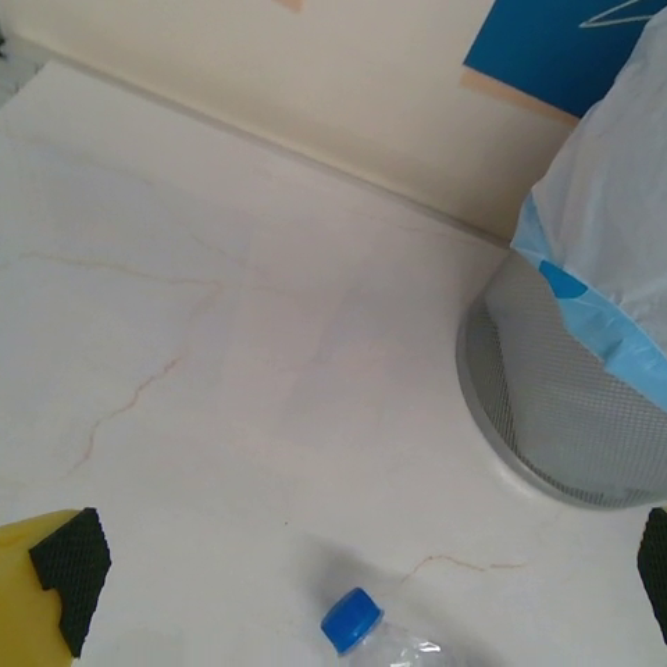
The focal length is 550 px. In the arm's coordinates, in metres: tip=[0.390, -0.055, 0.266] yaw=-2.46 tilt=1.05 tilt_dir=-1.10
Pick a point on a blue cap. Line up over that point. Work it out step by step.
Blue cap: at (353, 619)
Spot straight below the gripper: (214, 633)
Gap right in the picture ~ 0.065 m
Gap up in the picture ~ 0.006 m
Picture right, in the arm's axes = (cos(yaw), sin(yaw)) = (cos(-2.46), sin(-2.46)) = (-0.777, -0.630)
Picture up, in the arm's axes = (-sin(yaw), cos(yaw)) = (0.630, -0.777)
Move = gap right * picture right + gap up * picture up = 0.065 * (-0.777, -0.630) + 0.006 * (0.630, -0.777) = (-0.047, -0.046) m
New position = tip + move = (0.390, -0.055) + (-0.047, -0.046) = (0.343, -0.101) m
Distance to move = sqrt((-0.047)**2 + (-0.046)**2) = 0.066 m
Lined up to begin with (within 0.02 m)? 0.066 >= 0.02, so no
